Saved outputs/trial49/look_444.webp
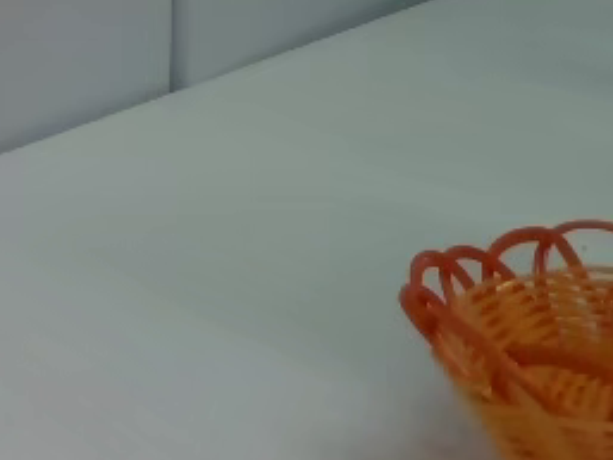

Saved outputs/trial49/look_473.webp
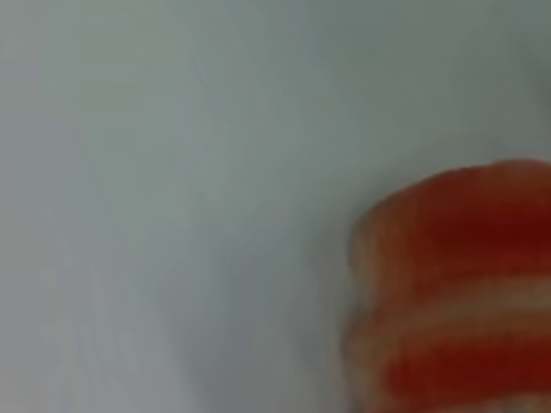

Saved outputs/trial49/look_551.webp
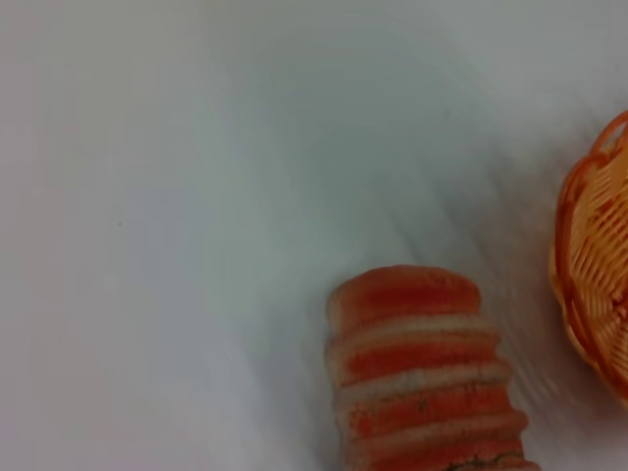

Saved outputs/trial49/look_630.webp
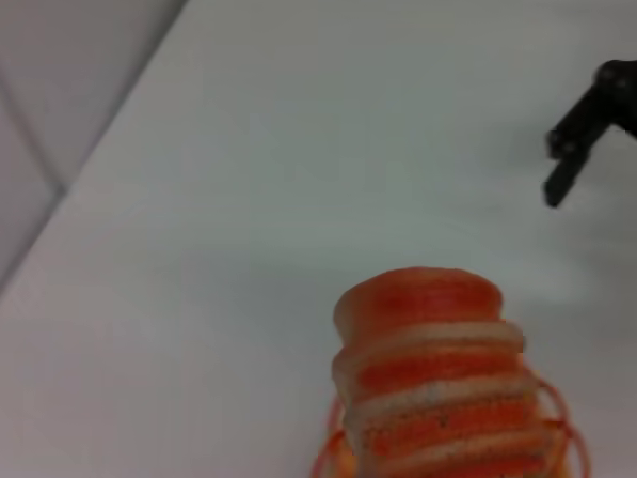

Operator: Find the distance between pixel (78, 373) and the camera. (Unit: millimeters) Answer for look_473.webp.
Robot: 213
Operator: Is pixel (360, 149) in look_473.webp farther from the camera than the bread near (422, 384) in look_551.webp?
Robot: yes
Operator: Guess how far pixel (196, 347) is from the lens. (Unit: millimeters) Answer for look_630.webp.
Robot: 411
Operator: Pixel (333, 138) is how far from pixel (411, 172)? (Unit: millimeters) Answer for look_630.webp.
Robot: 72
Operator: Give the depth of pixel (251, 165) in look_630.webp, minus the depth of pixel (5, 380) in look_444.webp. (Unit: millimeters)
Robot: 71
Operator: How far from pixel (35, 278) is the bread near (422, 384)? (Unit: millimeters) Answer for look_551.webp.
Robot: 130
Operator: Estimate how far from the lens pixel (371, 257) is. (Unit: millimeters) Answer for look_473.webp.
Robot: 204
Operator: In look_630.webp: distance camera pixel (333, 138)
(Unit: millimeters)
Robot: 511
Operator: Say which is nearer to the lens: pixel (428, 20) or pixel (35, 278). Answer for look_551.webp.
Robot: pixel (35, 278)
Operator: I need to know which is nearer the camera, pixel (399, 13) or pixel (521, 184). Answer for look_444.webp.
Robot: pixel (521, 184)
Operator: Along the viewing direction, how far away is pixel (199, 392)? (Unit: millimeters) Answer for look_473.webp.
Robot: 217
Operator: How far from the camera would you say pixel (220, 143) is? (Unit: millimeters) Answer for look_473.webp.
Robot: 231
